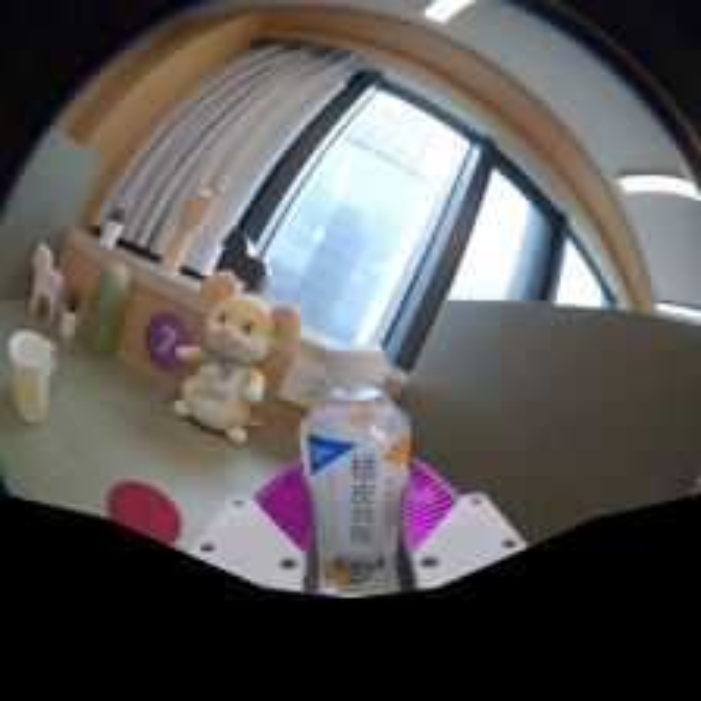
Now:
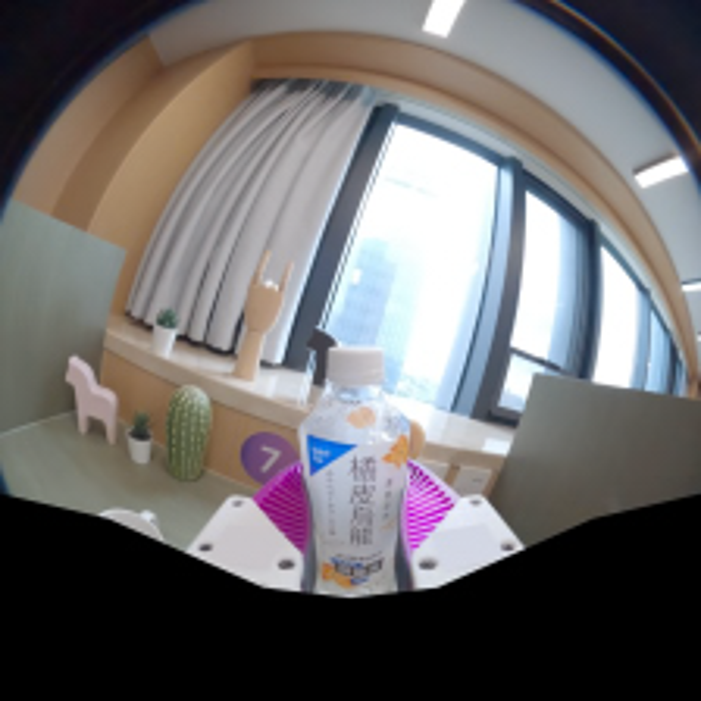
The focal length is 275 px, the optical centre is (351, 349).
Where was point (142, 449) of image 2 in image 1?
[70, 322]
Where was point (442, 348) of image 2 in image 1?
[374, 295]
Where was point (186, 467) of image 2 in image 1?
[97, 340]
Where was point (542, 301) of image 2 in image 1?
[489, 273]
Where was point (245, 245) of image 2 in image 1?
[200, 168]
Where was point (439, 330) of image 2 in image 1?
[374, 276]
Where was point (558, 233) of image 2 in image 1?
[523, 217]
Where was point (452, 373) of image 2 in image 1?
[380, 321]
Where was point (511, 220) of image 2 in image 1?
[469, 189]
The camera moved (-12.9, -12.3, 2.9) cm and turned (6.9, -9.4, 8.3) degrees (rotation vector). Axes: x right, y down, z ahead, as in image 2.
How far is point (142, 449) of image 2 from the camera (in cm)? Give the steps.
Match in image 1: (70, 322)
Lens distortion: too large to triangulate
Depth by eye: about 37.4 cm
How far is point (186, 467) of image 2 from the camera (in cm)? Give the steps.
Match in image 1: (97, 340)
Lens distortion: too large to triangulate
Depth by eye: about 39.9 cm
